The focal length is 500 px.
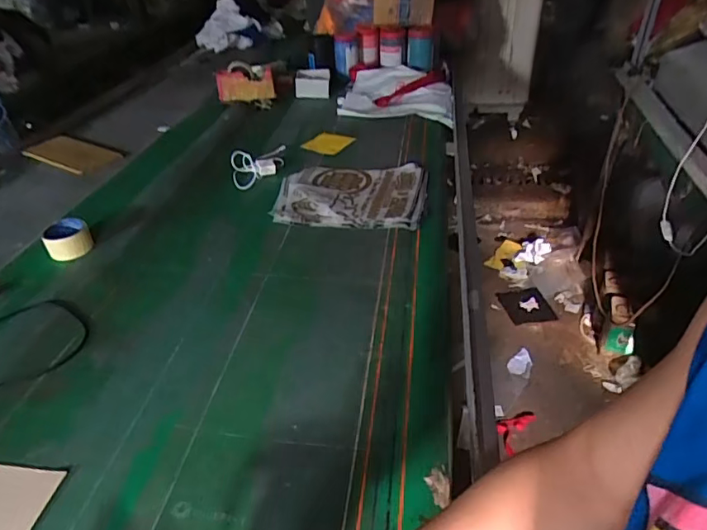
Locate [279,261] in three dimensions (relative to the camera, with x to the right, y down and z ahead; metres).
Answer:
(-0.144, -0.007, 0.980)

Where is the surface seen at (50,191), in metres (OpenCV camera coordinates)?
(-0.738, -0.180, 1.225)

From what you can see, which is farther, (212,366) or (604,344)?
(604,344)

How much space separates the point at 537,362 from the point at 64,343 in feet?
5.16

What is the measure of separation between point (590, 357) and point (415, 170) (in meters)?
1.15

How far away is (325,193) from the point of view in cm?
115.8

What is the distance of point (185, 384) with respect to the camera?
2.430ft

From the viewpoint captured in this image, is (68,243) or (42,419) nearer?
(42,419)

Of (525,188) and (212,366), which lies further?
(525,188)

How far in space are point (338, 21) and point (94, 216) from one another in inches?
57.70

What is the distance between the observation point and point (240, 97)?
1.65m

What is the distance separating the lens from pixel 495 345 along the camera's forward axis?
6.231ft

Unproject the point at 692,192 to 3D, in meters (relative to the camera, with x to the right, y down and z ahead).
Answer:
(0.871, -0.186, 1.292)

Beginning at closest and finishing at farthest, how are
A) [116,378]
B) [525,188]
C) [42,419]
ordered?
[42,419], [116,378], [525,188]

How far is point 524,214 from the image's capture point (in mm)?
2613

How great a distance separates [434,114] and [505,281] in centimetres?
95.0

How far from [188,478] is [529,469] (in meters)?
0.41

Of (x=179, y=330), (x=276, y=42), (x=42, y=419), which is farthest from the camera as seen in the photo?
(x=276, y=42)

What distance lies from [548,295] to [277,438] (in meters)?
1.74

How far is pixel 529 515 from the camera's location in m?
0.40

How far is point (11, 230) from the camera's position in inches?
42.65

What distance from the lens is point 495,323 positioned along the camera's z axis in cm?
198.4

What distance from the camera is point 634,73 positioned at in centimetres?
178.0
